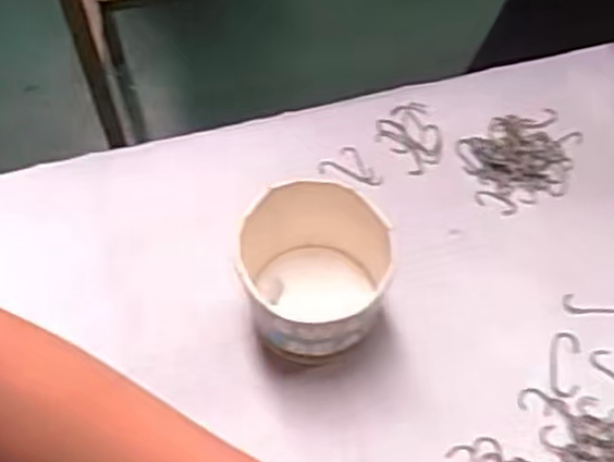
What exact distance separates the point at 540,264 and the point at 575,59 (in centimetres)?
20.2

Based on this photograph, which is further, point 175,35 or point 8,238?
point 175,35

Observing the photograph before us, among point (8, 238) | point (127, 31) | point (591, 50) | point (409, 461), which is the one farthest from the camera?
point (127, 31)

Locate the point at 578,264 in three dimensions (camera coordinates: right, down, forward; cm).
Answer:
(17.7, 2.1, 53.4)

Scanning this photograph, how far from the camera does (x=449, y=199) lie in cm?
56.2

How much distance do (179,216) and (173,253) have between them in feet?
0.097

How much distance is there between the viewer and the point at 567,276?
52.9cm

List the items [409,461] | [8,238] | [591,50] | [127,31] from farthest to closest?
[127,31] > [591,50] > [8,238] > [409,461]

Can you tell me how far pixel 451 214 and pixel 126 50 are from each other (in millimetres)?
1308

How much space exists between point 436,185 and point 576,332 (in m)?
0.135

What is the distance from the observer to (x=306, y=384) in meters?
0.488

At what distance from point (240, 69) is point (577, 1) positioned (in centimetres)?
103.5

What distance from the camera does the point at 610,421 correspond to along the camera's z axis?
47.8cm

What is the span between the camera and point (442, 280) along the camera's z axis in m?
0.530

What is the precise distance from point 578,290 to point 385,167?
0.153 m

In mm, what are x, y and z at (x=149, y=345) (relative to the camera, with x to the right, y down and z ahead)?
(-98, 71, 497)

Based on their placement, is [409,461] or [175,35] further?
[175,35]

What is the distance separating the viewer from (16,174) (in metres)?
0.576

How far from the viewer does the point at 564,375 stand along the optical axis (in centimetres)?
49.3

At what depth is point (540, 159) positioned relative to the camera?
57.8 cm

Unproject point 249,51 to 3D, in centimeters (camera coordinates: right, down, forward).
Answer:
(-12.5, -39.1, 172.8)

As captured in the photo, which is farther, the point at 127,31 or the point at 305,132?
the point at 127,31

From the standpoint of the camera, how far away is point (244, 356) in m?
0.495
